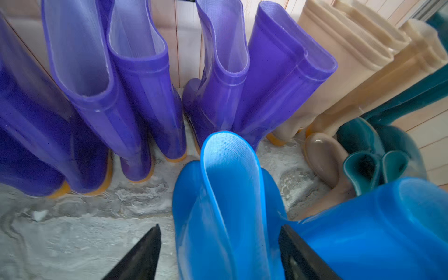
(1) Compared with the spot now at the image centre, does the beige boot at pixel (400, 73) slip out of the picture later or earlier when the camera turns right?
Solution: Later.
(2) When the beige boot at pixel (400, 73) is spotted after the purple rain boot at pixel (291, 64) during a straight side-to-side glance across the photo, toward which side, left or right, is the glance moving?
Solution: Right.
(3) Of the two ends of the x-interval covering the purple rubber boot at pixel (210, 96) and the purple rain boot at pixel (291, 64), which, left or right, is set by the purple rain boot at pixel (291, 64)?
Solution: Right.
